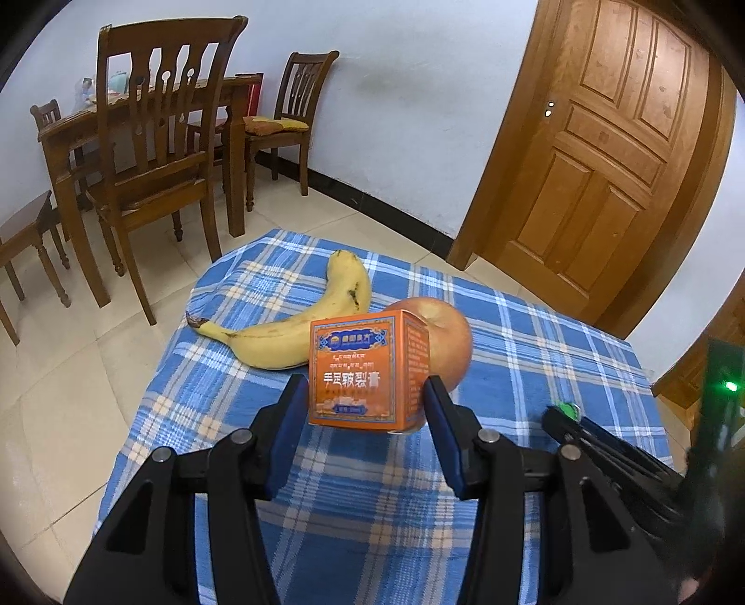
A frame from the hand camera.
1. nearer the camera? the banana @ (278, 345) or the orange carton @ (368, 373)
orange carton
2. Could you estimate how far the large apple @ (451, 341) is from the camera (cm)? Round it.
16
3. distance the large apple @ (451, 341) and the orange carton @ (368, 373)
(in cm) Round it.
8
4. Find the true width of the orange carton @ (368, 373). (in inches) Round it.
2
